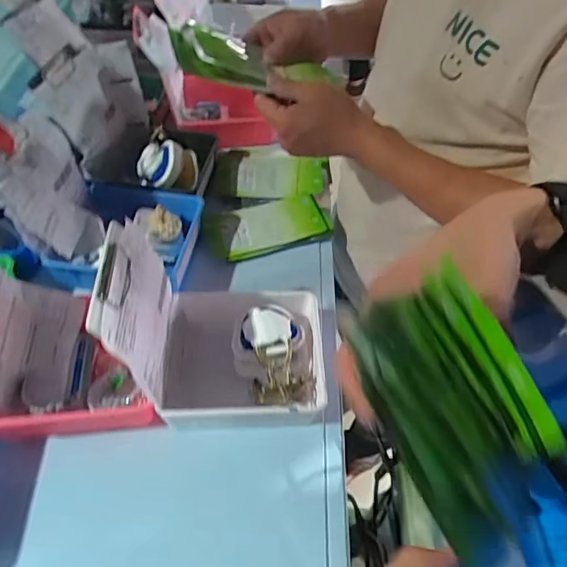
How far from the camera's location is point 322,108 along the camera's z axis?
0.48m

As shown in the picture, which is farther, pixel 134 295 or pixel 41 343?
pixel 41 343

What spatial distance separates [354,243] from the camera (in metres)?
0.73

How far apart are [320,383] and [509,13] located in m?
0.38

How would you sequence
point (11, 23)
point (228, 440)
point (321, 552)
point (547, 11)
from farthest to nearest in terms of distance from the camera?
point (11, 23) > point (228, 440) > point (321, 552) > point (547, 11)

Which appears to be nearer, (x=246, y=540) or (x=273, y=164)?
(x=246, y=540)

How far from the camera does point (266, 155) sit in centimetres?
80.7

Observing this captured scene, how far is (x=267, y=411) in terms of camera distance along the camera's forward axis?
0.49m

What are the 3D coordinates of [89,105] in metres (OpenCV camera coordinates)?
(-0.262, -0.240, 0.655)

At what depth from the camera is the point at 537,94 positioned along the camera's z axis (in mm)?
405

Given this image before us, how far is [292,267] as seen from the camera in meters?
0.69

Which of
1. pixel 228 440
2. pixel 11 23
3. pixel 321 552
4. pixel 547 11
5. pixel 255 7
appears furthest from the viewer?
pixel 255 7

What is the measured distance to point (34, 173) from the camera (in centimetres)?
55.3

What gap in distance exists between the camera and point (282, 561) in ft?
1.51

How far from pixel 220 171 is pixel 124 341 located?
433mm

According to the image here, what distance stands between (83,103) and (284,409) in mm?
482

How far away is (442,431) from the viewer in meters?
0.20

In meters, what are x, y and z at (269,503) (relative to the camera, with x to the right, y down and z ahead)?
(-0.014, 0.222, 0.494)

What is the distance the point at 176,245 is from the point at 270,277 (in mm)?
135

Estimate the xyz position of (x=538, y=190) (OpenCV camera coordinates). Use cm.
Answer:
(16.7, -6.1, 31.4)

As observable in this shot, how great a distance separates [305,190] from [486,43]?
372 millimetres

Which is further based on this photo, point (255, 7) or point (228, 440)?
point (255, 7)

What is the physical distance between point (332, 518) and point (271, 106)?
417 millimetres
